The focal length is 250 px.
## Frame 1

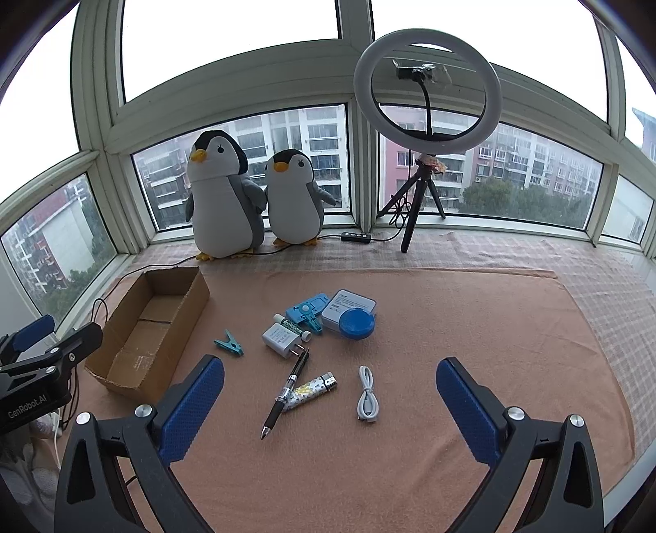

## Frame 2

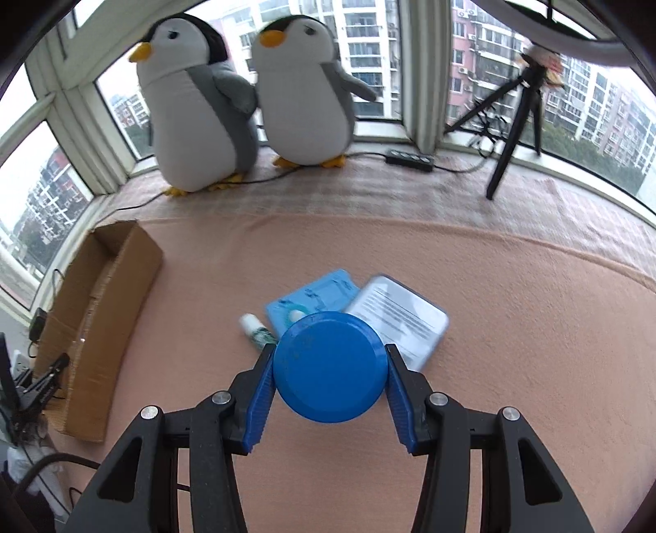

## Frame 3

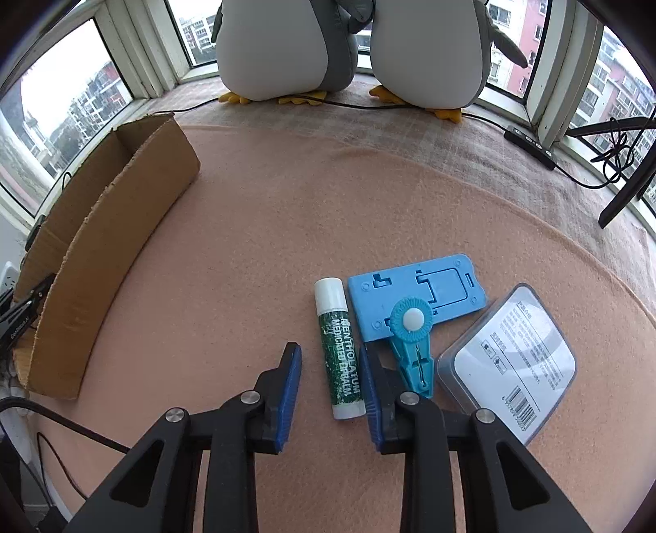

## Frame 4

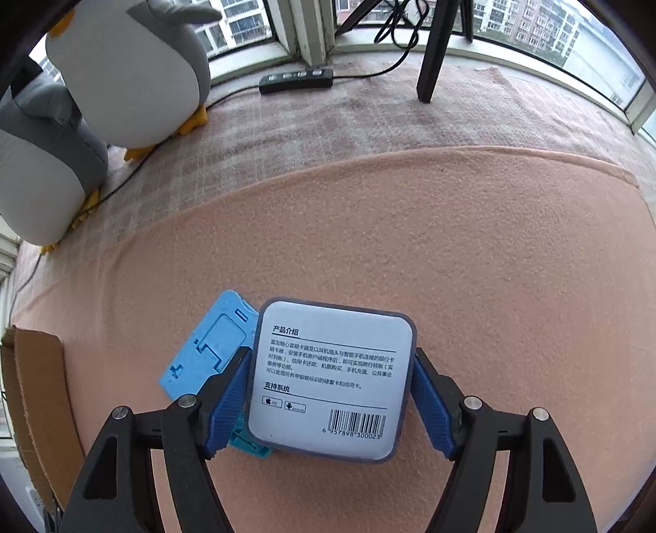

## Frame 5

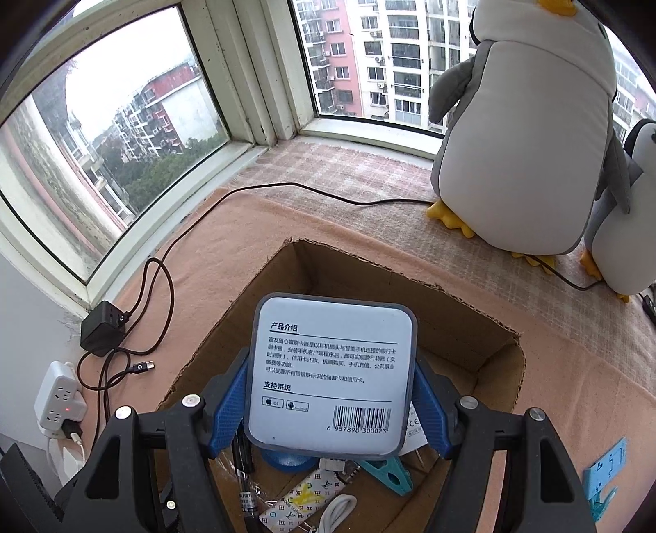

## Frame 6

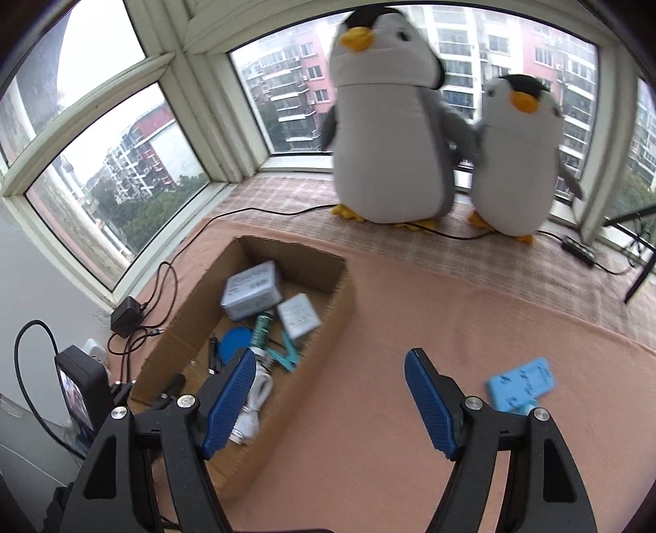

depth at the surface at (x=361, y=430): 20.3 cm
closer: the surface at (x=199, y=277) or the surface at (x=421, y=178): The surface at (x=421, y=178)
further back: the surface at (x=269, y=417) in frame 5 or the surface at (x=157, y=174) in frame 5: The surface at (x=157, y=174) in frame 5
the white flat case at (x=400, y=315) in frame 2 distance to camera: 17.5 cm
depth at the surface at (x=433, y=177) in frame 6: 26.4 cm
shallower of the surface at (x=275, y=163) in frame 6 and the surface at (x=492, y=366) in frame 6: The surface at (x=492, y=366) in frame 6
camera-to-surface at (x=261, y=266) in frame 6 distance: 30.4 cm
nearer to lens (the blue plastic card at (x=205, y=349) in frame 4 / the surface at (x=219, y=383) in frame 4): The surface at (x=219, y=383) in frame 4
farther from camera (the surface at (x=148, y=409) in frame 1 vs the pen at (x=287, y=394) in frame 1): The pen at (x=287, y=394) in frame 1
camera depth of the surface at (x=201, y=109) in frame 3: 26.9 cm
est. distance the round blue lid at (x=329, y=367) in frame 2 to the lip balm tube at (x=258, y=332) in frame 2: 11.2 cm
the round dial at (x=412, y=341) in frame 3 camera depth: 10.5 cm
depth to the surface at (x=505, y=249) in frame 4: 13.0 cm
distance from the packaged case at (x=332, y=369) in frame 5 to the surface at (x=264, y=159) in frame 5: 38.7 cm
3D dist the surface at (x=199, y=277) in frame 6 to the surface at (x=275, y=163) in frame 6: 31.6 cm
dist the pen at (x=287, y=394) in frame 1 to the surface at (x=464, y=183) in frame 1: 64.6 cm
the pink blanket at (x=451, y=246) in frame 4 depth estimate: 13.4 cm
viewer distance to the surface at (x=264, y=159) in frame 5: 37.4 cm
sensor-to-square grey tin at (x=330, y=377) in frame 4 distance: 9.4 cm
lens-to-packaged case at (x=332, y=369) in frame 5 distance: 9.2 cm
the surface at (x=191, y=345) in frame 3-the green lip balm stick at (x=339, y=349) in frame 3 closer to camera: The green lip balm stick at (x=339, y=349) in frame 3
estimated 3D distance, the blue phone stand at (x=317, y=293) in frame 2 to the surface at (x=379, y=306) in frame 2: 5.7 cm
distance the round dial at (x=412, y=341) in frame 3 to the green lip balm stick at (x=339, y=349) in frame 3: 3.4 cm
